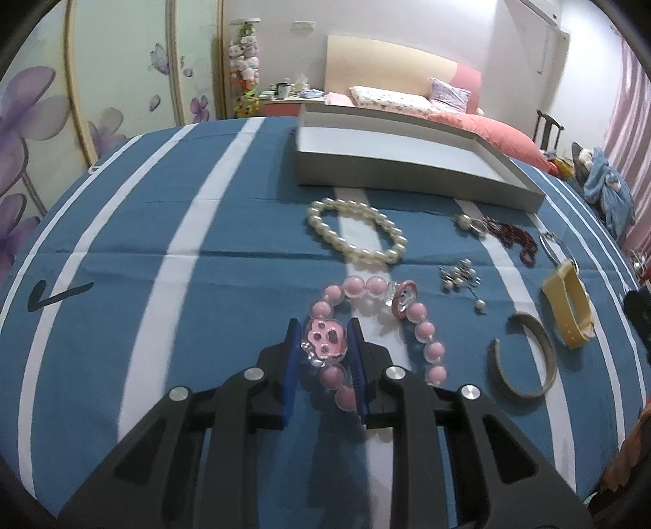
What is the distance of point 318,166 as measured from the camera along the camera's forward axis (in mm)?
209

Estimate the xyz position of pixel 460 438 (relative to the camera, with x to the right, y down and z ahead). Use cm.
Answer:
(3.8, 4.8, 4.9)

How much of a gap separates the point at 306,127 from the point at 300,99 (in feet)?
5.35

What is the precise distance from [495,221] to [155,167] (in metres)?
0.41

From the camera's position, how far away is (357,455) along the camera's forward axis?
0.296 ft

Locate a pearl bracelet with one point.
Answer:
(358, 232)

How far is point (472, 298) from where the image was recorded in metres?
0.15

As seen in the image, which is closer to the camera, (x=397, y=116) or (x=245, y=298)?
(x=245, y=298)

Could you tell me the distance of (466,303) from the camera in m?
0.15

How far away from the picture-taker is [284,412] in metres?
0.06

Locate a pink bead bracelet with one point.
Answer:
(368, 287)

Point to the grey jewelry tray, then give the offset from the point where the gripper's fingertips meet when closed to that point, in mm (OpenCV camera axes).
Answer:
[391,179], offset (63, -116, 91)

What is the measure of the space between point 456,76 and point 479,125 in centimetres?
120.1

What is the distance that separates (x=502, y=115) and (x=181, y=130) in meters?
2.98

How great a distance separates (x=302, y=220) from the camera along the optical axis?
0.19 m

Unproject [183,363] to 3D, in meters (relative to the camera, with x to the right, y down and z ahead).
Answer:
(-0.076, 0.052, 0.111)

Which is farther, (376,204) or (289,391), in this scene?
(376,204)

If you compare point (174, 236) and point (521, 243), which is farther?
point (521, 243)

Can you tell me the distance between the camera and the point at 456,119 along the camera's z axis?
1.04 metres

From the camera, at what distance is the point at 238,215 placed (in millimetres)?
192
